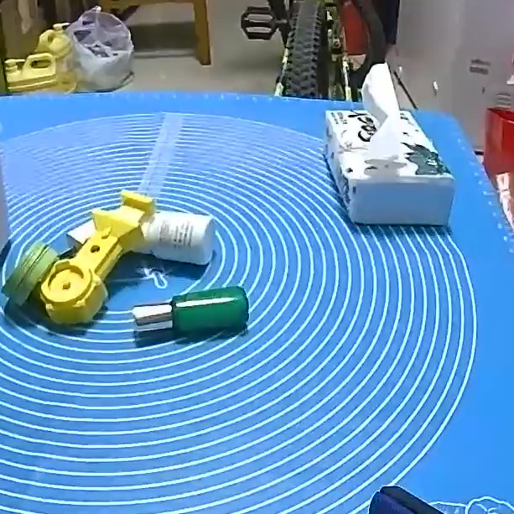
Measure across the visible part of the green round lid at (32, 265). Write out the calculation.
Physical size ≈ 4.6 cm
Endpoints: (10, 299), (46, 245)
Size in the image = sqrt((46 - 10)^2 + (299 - 245)^2) = 65 px
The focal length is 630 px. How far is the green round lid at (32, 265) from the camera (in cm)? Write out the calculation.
Distance = focal length * physical size / size in the image = 630 * 4.6 / 65 = 44.6 cm
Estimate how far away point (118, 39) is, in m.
1.797
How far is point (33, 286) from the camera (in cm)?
42.3
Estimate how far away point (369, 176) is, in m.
0.479
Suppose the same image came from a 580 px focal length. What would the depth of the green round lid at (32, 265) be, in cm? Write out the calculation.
Distance = focal length * physical size / size in the image = 580 * 4.6 / 65 = 41.0 cm
